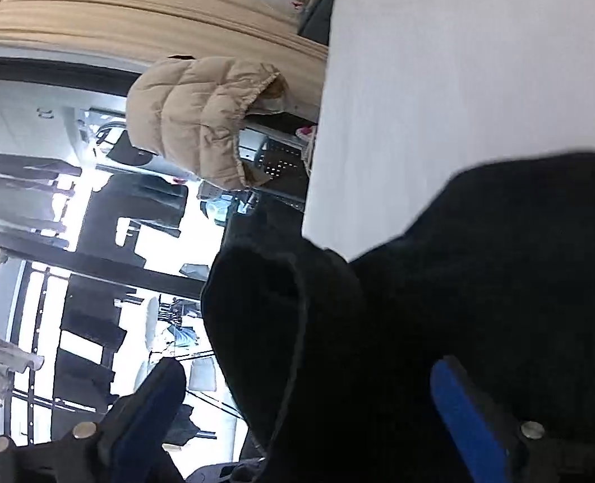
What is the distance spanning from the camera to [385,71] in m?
0.382

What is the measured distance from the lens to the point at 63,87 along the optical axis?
57.70 inches

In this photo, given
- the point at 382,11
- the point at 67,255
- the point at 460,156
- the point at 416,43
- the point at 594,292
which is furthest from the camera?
the point at 67,255

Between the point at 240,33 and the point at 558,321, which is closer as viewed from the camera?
the point at 558,321

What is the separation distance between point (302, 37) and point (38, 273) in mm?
2583

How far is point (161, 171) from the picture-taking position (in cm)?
225.0

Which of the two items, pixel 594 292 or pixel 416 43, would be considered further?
pixel 416 43

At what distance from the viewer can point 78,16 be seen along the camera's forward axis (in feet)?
3.976

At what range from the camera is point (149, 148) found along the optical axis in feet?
4.090

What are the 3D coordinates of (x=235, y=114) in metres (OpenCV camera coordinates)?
(-0.227, -0.469, 1.201)

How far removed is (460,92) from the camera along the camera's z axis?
0.776 feet

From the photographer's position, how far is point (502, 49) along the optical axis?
195mm

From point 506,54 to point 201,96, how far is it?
47.11 inches

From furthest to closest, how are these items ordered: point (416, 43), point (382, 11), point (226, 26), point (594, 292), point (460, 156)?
1. point (226, 26)
2. point (382, 11)
3. point (416, 43)
4. point (460, 156)
5. point (594, 292)

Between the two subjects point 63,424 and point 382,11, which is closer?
point 382,11

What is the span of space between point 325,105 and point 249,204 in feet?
3.430

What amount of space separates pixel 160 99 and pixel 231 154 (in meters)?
0.367

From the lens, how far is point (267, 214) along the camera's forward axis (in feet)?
5.378

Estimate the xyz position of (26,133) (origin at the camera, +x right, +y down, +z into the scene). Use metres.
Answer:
(-1.967, -0.824, 1.846)

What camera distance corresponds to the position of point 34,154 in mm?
2090

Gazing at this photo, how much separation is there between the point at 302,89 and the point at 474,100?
1453 millimetres

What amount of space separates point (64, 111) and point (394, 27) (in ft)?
7.049

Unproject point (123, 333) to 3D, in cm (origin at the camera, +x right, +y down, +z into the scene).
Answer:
(-125.8, 64.5, 219.8)
